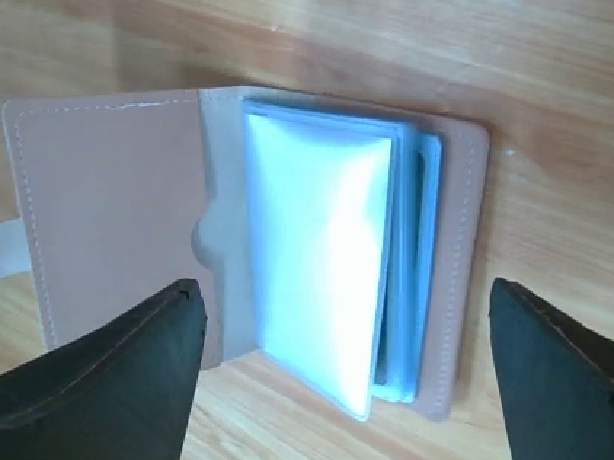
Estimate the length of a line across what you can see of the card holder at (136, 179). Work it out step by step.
Real size ≈ 14.1 cm
Edge pixels: (22, 210), (467, 275)
Size in the image = sqrt((467 - 22)^2 + (275 - 210)^2) = 450 px
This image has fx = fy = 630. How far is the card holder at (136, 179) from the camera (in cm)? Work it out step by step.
Depth = focal length * real size / size in the image = 630 * 14.1 / 450 = 19.7 cm
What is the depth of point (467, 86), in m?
0.175
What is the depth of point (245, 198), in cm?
22.4
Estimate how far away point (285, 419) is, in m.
0.269
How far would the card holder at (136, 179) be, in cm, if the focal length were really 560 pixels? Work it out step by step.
Depth = focal length * real size / size in the image = 560 * 14.1 / 450 = 17.5 cm
